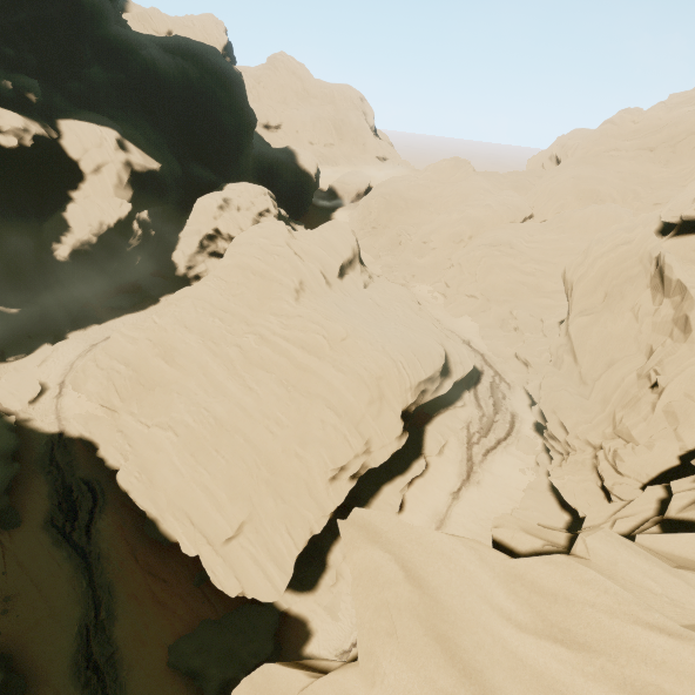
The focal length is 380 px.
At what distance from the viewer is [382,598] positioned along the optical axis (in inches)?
213

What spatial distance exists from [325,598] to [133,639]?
457 inches

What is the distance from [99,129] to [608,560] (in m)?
53.8

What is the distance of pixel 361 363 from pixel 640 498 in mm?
17874

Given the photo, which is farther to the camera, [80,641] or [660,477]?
[80,641]

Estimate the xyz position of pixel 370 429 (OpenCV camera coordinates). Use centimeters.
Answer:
(154, 548, 2515)

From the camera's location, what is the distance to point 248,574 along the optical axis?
2180 cm

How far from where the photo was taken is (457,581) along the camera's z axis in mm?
5261

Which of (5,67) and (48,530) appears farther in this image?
(5,67)

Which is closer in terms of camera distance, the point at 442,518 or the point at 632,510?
the point at 632,510

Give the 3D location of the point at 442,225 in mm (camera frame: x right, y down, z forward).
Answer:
(13559, -17418, 53820)

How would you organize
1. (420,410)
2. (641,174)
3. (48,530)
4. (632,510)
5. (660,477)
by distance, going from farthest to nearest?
(641,174), (420,410), (48,530), (660,477), (632,510)

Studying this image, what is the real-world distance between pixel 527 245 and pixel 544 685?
47.0 meters

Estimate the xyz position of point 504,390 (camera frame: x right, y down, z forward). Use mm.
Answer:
(15282, 4182, 36409)

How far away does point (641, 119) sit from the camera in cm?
4930

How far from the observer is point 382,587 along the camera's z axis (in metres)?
5.48

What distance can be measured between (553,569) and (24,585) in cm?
2992

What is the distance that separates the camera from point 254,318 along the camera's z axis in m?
29.4

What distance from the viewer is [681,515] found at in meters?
8.20

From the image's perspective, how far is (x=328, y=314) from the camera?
29586 millimetres

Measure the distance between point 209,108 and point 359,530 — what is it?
6709cm

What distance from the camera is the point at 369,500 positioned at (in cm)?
2811

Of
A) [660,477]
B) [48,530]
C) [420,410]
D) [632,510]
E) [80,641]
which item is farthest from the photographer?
[420,410]
